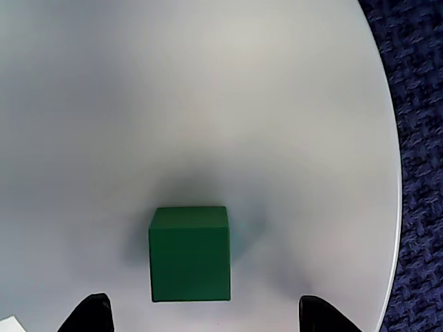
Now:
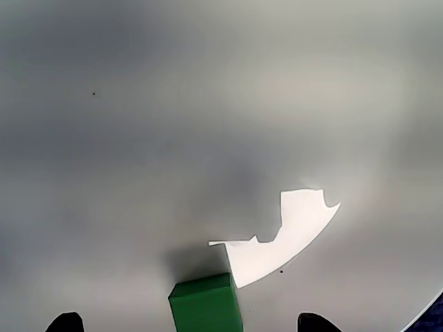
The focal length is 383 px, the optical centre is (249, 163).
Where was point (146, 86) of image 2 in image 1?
[33, 233]
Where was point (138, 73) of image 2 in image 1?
[22, 223]
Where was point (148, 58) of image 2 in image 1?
[23, 206]
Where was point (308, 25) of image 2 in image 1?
[160, 103]
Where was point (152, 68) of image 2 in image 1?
[30, 215]
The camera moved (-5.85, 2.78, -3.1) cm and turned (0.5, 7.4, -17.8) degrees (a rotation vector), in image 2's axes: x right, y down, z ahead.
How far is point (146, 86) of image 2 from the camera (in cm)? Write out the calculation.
Same point in image 1: (33, 233)
Lens distortion: too large to triangulate
Depth ≈ 13.5 cm
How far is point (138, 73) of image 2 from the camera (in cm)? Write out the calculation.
Same point in image 1: (22, 223)
Lens distortion: too large to triangulate
Depth ≈ 13.3 cm
